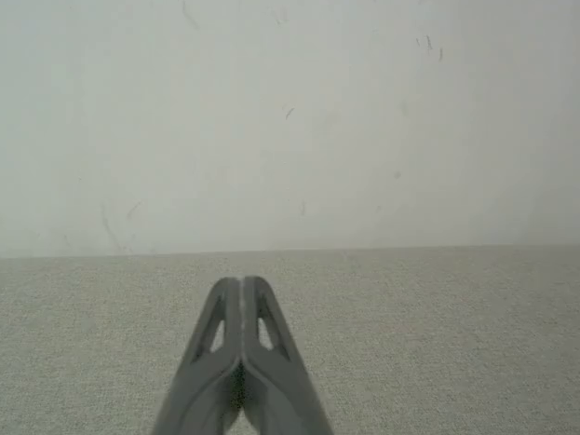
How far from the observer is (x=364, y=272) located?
44.5 centimetres

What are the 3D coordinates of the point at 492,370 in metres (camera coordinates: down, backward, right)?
(0.104, -0.316, 0.136)

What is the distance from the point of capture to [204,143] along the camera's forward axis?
56.5cm

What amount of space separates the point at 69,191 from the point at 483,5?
1.802ft

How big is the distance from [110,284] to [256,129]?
0.872ft

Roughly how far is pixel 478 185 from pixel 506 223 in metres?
0.08

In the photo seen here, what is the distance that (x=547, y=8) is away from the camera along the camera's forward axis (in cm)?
56.2

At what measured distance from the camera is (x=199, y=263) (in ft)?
1.50

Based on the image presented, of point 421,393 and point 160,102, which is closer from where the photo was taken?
point 421,393

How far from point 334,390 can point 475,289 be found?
0.20 m

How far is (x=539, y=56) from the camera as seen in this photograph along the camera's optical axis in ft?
1.93

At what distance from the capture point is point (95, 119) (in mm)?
529

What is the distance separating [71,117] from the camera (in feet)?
1.72

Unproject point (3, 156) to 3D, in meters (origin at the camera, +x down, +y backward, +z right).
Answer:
(-0.074, -0.530, -0.348)

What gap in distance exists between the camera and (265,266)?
0.45m

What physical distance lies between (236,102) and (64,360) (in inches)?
13.94

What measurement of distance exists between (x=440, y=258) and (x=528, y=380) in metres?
0.19

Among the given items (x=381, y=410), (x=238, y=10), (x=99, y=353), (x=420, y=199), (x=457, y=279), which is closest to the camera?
(x=381, y=410)

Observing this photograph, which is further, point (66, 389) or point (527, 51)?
point (527, 51)

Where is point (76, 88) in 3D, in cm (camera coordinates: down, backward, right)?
(-14.8, -51.0, -24.5)

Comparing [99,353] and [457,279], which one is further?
[457,279]

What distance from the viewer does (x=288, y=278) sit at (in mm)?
423

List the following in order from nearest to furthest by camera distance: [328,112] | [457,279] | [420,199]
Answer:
[457,279] < [328,112] < [420,199]
